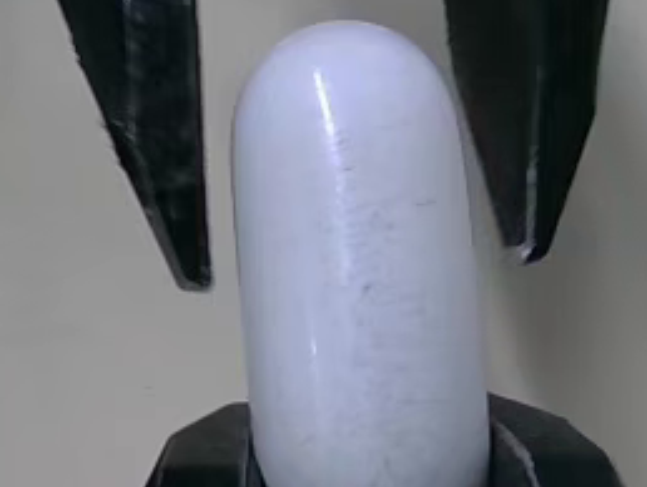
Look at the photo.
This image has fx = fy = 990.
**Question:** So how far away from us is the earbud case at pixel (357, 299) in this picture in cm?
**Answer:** 7.7

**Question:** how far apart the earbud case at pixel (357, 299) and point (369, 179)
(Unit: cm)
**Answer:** 1.0

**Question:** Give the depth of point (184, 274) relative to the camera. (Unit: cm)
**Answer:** 10.2

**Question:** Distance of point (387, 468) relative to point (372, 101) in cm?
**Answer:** 3.0

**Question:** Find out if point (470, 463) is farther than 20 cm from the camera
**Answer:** nope

